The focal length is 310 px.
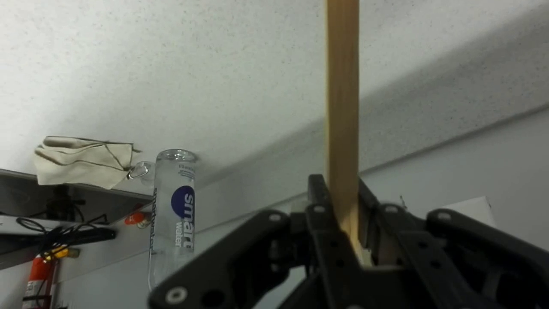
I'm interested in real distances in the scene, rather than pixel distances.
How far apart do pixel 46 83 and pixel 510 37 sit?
0.589 metres

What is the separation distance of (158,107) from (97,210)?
1.813 feet

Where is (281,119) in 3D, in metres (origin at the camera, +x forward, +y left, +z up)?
(0.530, -0.010, 0.059)

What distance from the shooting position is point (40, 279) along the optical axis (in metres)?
1.241

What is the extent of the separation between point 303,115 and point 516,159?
0.291m

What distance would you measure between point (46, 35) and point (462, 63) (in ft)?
1.662

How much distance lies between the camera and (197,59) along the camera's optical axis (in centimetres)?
39.0

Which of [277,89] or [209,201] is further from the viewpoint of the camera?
[209,201]

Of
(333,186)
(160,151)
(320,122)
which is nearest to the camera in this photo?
(333,186)

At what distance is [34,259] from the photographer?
1259 mm

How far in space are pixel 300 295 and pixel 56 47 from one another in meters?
0.401

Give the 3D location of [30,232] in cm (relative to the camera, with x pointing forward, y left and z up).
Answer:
(95.7, 74.5, -23.6)

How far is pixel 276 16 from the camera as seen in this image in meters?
0.345

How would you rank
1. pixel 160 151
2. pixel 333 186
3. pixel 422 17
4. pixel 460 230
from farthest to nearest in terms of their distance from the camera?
pixel 160 151, pixel 422 17, pixel 333 186, pixel 460 230

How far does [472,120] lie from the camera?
41.1cm

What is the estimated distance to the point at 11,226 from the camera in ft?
2.947

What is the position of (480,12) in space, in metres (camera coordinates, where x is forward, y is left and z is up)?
(0.365, -0.237, 0.165)

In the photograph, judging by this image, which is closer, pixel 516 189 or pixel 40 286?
pixel 516 189

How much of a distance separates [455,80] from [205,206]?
1.823ft

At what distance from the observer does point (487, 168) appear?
1.293 feet

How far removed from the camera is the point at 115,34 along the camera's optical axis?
1.131 feet

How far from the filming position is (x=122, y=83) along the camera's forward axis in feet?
1.362

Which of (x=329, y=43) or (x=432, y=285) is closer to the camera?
(x=432, y=285)
